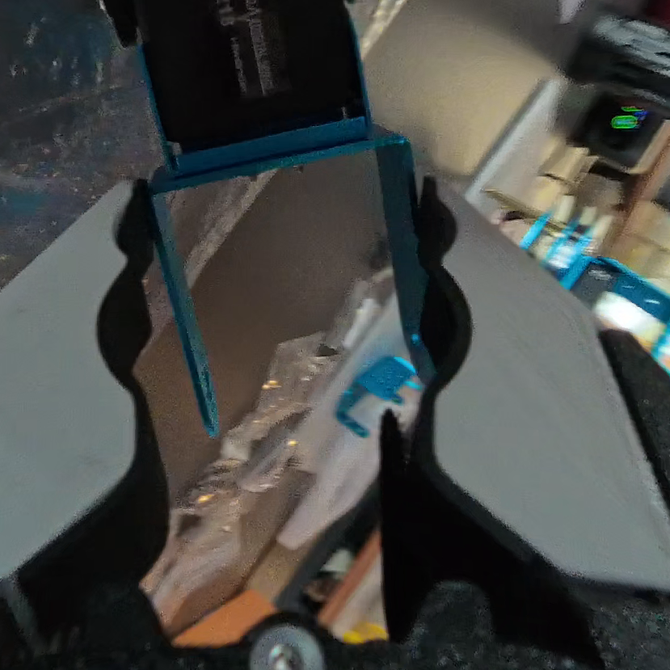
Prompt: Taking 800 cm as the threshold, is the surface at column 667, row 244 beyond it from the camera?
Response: no

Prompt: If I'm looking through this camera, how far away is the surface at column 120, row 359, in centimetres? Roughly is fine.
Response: 10 cm

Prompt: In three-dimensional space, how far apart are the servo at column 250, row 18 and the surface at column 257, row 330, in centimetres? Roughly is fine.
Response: 18 cm

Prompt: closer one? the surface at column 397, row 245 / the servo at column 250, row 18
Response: the servo at column 250, row 18

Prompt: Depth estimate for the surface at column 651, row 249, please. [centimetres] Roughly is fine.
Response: 435 cm

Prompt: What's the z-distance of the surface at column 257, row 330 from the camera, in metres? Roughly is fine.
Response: 0.29 m

